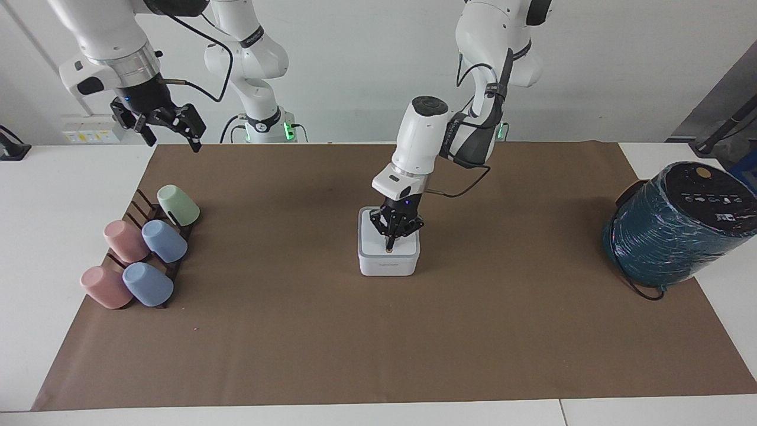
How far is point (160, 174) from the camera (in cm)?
114.7
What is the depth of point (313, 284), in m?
0.942
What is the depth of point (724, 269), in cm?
99.5
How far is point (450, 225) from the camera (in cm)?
105.6
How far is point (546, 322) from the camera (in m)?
0.892
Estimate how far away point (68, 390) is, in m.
0.781
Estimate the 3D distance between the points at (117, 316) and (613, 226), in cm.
128.1
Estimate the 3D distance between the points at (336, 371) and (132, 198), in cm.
80.3
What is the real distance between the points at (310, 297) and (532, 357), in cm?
54.9
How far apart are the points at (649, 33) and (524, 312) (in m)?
1.529
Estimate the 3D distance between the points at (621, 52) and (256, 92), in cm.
164.9
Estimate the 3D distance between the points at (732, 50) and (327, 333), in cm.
225.5
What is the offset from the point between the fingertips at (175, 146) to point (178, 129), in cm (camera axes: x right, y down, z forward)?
4.1, -1.9, -6.3
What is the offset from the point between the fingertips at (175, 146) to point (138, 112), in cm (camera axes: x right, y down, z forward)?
0.7, -3.4, -11.9
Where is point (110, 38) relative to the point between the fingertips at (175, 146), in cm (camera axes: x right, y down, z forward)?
3.4, -10.6, -21.7
